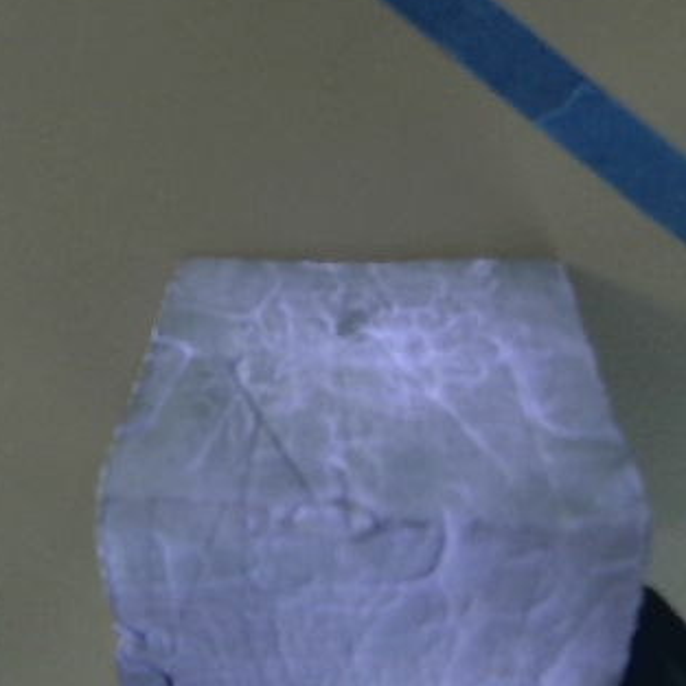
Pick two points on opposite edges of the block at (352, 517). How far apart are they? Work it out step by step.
Real size ~ 6.2 cm
Opposite edges: (99, 517), (649, 517)
Apparent size = 649 - 99 = 550 px
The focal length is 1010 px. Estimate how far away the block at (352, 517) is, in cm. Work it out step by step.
Depth = focal length * real size / apparent size = 1010 * 6.2 / 550 = 11.4 cm
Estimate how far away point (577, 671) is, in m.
0.119
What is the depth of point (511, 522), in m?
0.111
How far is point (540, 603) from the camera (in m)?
0.115
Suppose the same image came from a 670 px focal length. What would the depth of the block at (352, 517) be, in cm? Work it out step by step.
Depth = focal length * real size / apparent size = 670 * 6.2 / 550 = 7.6 cm
